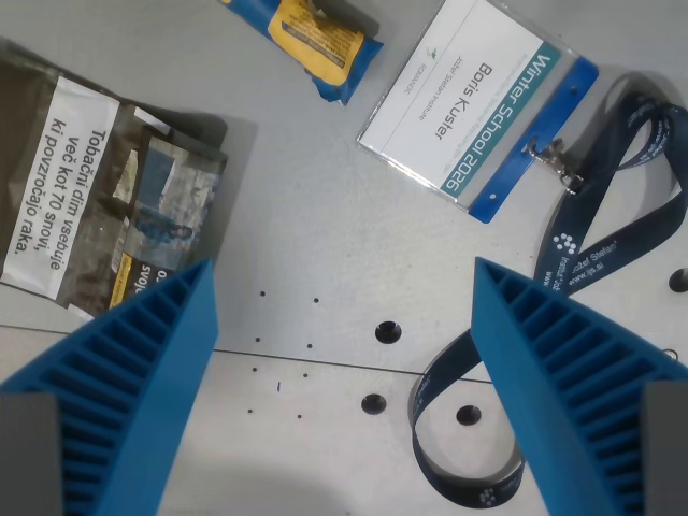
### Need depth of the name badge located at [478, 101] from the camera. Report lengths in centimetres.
Approx. 38.0 centimeters

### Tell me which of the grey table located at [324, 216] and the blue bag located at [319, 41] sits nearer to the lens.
The blue bag

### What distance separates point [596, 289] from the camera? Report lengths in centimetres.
Approx. 43.3 centimeters

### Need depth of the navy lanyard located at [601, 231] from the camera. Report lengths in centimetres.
Approx. 41.5 centimeters

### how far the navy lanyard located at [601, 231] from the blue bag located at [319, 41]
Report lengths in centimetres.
Approx. 21.4 centimeters

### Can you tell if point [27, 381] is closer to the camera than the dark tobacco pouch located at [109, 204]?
Yes

